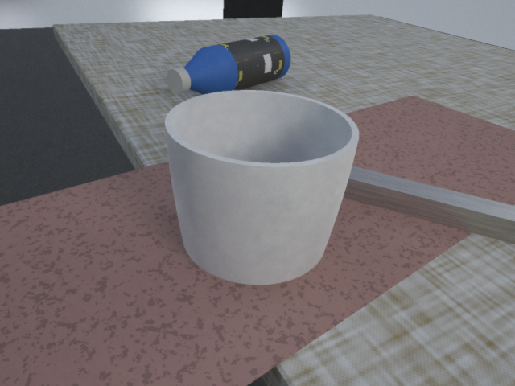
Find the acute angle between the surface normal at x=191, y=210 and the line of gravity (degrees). around 85°
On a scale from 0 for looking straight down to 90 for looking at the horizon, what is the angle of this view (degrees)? around 58°
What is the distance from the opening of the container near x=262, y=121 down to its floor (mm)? around 88 mm
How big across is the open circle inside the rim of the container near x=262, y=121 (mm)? around 113 mm
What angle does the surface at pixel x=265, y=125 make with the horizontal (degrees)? around 87°
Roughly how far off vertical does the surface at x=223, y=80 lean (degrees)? around 4°
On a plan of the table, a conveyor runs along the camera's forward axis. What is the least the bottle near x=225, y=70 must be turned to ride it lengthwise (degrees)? around 38°
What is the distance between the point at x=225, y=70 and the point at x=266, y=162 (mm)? around 232 mm
